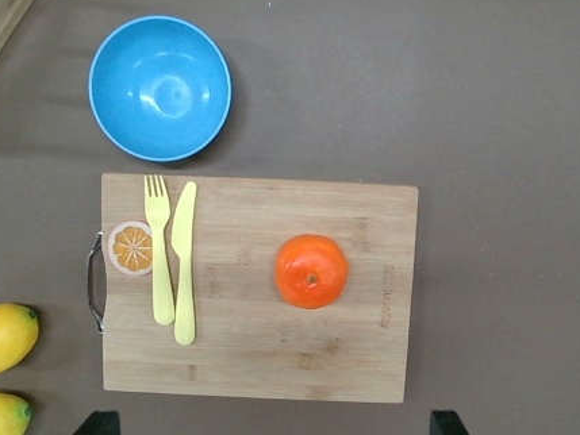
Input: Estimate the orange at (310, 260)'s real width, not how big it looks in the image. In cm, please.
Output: about 6.9 cm
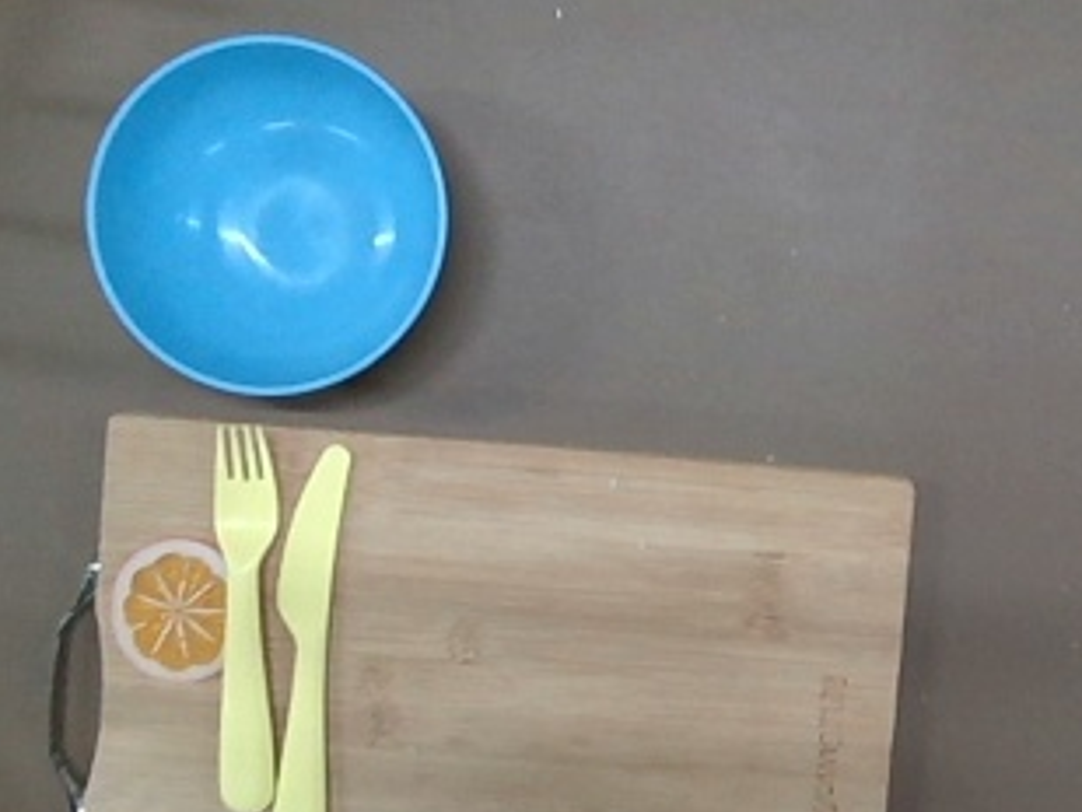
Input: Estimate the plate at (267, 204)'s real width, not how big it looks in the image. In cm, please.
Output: about 13.4 cm
